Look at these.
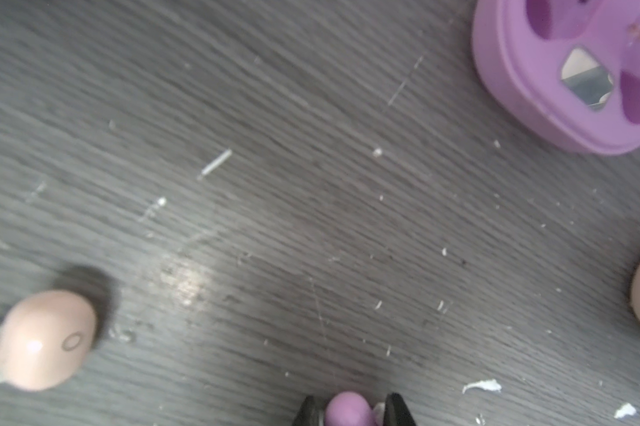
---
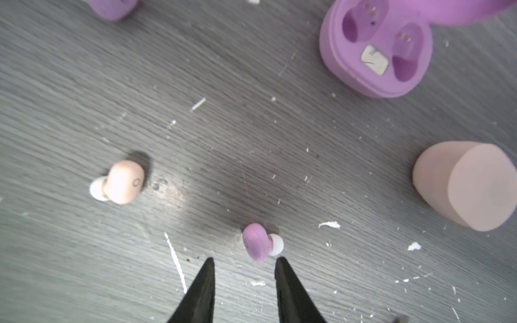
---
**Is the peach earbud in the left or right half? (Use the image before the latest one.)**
left

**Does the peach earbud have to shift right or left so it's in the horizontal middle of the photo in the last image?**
right

